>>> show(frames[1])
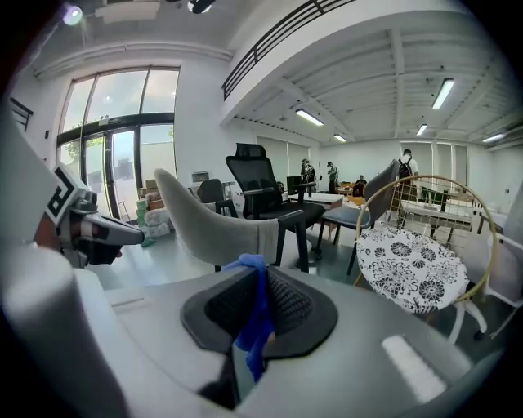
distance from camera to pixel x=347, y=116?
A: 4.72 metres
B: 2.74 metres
B
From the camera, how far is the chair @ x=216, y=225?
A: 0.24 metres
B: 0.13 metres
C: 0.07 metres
A
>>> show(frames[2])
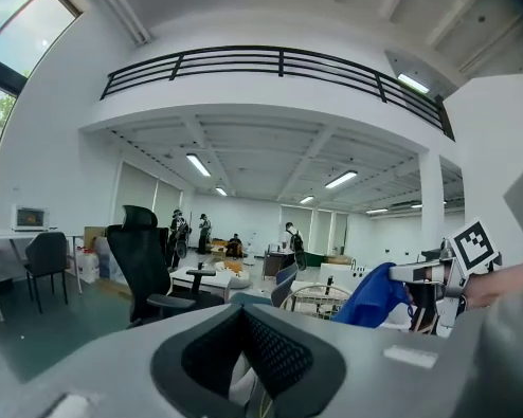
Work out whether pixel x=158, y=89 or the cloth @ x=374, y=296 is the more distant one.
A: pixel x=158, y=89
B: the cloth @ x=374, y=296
A
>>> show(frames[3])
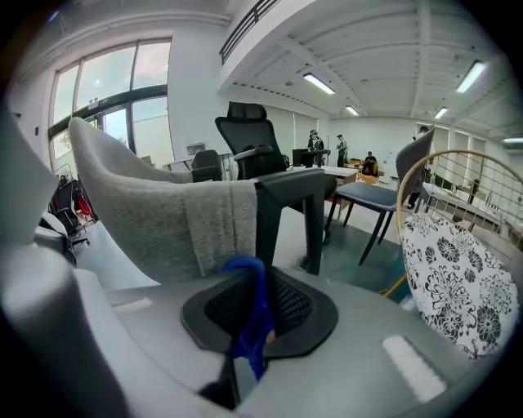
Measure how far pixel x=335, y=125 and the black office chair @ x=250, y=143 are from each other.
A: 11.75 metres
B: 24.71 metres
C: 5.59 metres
C
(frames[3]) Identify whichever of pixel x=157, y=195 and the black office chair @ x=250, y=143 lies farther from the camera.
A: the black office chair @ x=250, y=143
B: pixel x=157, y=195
A
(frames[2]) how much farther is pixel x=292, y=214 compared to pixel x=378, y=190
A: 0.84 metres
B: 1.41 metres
B
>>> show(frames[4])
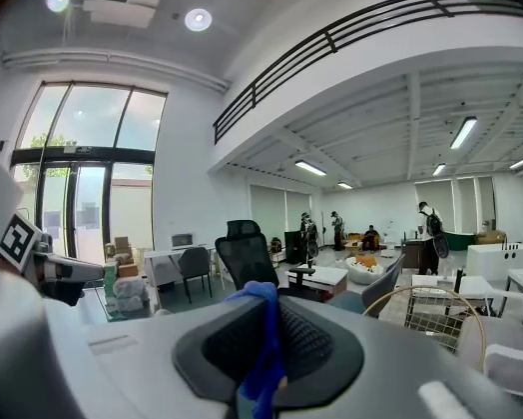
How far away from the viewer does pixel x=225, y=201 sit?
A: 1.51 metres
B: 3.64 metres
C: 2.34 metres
B
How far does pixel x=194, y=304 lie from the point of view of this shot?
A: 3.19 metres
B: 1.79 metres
B
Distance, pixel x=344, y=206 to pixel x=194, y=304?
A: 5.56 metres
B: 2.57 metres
A
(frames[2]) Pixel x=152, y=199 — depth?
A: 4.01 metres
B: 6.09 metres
A
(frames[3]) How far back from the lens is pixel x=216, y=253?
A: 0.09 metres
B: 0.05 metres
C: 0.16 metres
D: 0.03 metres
A
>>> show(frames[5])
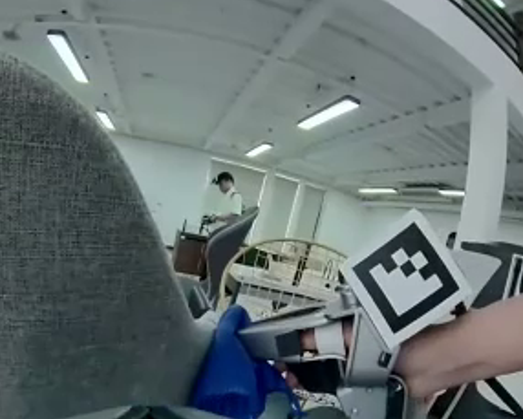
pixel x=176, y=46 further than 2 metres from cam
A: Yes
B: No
A
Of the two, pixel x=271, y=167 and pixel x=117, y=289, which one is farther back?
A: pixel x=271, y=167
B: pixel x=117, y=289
A
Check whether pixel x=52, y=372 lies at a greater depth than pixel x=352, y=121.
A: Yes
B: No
B
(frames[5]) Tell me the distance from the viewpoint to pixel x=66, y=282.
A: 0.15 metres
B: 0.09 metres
B
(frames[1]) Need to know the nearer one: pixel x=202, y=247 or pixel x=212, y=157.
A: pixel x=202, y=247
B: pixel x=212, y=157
A
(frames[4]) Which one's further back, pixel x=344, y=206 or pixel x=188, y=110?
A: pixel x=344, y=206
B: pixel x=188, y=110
A
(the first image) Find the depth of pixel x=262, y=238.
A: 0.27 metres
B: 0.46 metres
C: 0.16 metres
A
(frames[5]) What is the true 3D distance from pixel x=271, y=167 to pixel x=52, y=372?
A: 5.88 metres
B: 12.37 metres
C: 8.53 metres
A
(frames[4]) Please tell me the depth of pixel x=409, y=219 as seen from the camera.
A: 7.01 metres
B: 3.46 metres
B
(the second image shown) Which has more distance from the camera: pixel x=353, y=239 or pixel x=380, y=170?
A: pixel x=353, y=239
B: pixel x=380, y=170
A
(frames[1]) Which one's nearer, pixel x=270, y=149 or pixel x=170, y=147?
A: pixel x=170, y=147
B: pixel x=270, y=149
A
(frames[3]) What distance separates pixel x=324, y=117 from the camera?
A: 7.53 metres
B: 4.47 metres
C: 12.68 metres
B
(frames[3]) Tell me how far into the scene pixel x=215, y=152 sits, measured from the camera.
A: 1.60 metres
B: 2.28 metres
A
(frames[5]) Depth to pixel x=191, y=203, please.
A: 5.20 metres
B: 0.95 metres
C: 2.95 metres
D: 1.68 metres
A
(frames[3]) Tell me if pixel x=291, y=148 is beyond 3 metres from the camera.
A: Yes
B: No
A
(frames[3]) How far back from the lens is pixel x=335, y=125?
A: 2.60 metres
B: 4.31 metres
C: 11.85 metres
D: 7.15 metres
B
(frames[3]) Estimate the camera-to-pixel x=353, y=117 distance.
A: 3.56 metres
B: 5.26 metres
A
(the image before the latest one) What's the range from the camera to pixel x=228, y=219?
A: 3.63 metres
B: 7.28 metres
A
